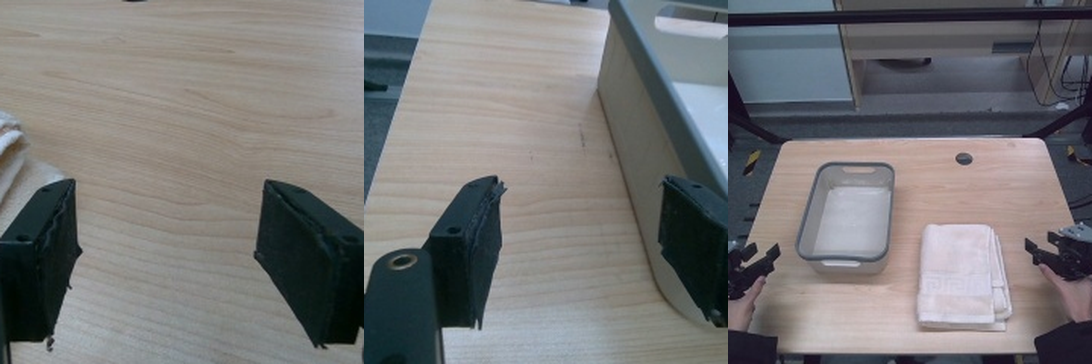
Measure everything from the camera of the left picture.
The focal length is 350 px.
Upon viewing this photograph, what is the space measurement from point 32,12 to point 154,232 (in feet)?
0.950

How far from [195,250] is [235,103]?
115mm

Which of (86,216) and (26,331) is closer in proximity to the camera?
(26,331)

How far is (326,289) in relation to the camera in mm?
76

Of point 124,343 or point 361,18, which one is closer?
point 124,343

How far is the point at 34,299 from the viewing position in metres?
0.067

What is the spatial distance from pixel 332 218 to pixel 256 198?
0.364 feet

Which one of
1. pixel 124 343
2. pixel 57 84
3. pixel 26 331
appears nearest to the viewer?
pixel 26 331

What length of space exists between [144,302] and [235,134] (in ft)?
0.390

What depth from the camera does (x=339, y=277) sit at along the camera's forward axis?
0.239ft

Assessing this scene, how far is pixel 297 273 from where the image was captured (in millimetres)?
86

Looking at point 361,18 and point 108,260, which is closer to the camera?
point 108,260

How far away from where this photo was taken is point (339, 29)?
303mm

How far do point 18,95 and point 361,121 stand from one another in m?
0.236

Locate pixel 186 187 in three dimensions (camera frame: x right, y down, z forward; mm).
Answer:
(2, 3, 197)

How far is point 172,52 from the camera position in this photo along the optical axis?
0.284 metres

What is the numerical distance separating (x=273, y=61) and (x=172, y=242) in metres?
0.172

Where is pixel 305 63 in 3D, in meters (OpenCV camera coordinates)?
(0.090, -0.088, 0.272)

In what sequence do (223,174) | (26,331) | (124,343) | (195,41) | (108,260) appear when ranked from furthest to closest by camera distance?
(195,41)
(223,174)
(108,260)
(124,343)
(26,331)

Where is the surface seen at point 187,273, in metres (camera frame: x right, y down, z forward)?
(0.002, 0.042, 0.164)

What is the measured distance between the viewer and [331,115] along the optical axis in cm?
23.6

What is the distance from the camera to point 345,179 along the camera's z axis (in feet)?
0.662

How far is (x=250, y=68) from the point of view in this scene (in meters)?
0.269
